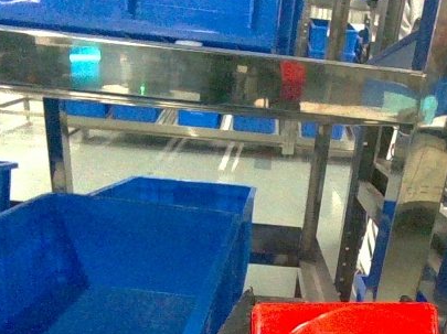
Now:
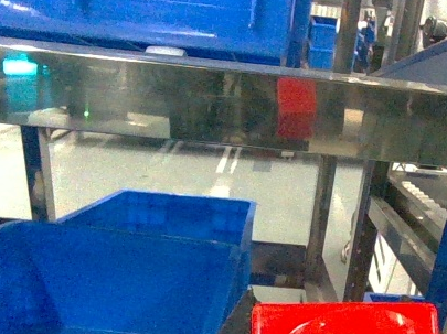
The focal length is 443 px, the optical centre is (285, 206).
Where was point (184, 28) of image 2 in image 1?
[201, 27]
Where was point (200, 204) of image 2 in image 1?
[205, 189]
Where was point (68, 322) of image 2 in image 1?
[93, 281]
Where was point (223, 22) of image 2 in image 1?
[229, 22]
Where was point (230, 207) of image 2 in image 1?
[232, 192]
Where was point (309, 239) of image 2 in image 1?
[304, 223]
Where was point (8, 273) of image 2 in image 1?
[44, 236]
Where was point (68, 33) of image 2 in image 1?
[120, 31]
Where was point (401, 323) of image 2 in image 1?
on the gripper
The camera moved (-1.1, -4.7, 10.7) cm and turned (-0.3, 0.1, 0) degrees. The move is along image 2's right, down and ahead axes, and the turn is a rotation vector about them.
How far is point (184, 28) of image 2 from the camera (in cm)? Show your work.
Match in image 1: (201, 27)
Lens distortion: small
Without the rotation = (201, 27) rotated by (0.3, -0.1, 0) degrees = (200, 24)
Shift in x = 200 - 184 = 16 px
Pixels from centre = 200 - 285 = -85 px
Depth = (focal length × move right - pixels from centre × move ahead) / shift = (443 × (-1.1) - (-85) × 10.7) / 16 = (-487.3 - (-909.5)) / 16 = 422.2 / 16 = 26.4 cm
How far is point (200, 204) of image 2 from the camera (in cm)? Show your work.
Match in image 1: (205, 189)
Lens distortion: small
Without the rotation = (205, 189) rotated by (0.3, -0.1, 0) degrees = (204, 187)
Shift in y = 187 - 204 = -17 px
Pixels from centre = 187 - 206 = -19 px
Depth = (focal length × move down - pixels from centre × move ahead) / shift = (443 × (-4.7) - (-19) × 10.7) / (-17) = (-2082.1 - (-203.3)) / (-17) = -1878.8 / (-17) = 110.5 cm
